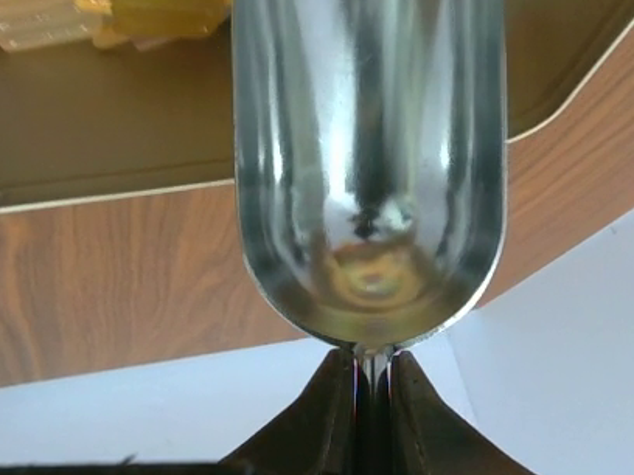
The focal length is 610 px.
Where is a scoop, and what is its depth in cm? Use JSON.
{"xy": [369, 14], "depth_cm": 10.9}
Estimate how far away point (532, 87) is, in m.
0.18
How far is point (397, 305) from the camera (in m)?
0.12
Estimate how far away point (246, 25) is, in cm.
11.0
